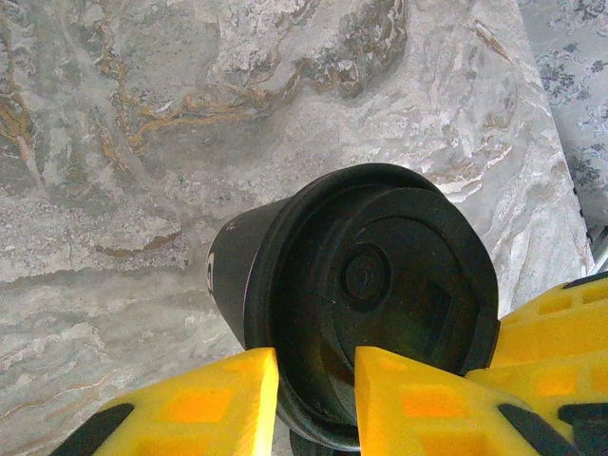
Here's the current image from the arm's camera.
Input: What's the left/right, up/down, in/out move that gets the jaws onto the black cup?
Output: You'd move 0.014 metres to the right, 0.020 metres up and 0.021 metres forward.
